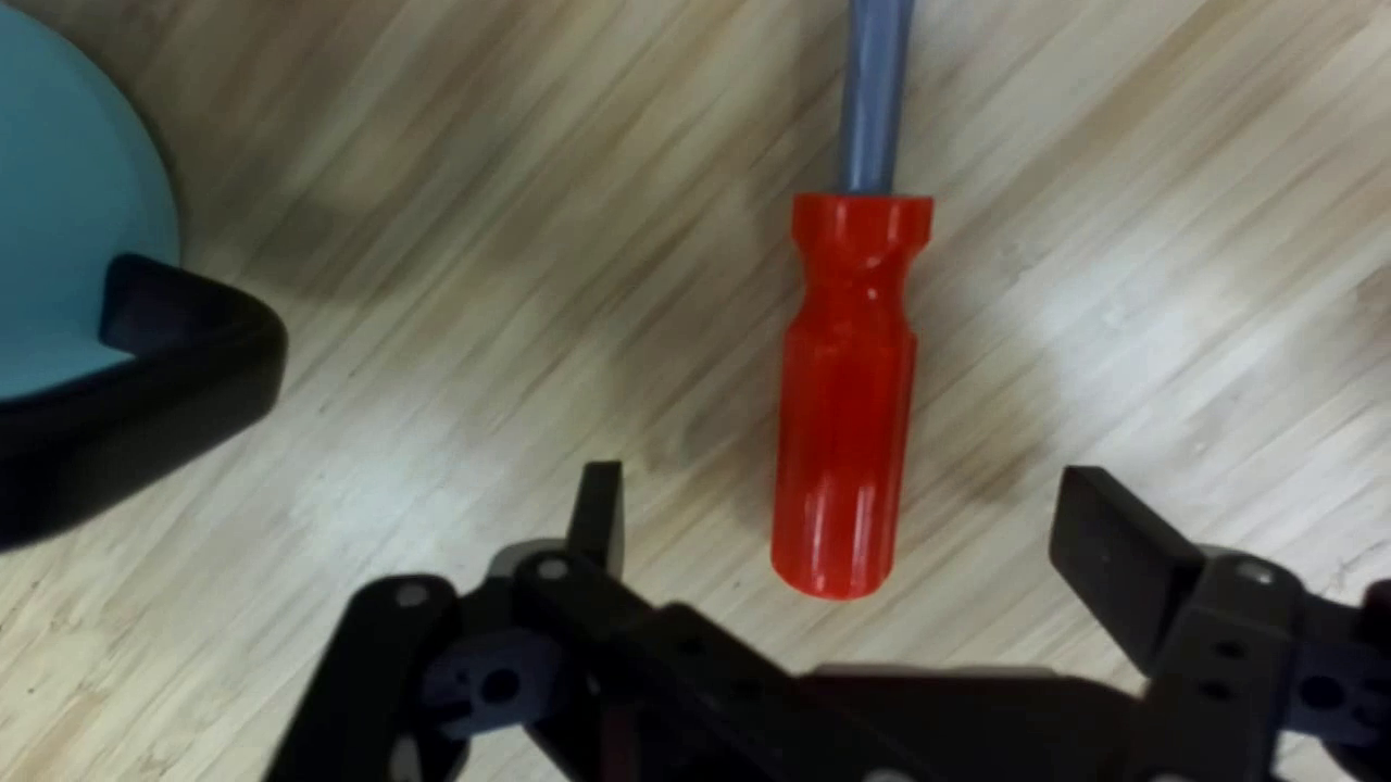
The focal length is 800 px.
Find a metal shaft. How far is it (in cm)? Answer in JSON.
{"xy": [862, 159], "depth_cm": 14.3}
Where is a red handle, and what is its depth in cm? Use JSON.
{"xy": [862, 235], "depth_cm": 13.9}
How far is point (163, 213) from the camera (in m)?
0.155
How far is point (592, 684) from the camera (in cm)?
9.9
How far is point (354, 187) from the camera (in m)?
0.158
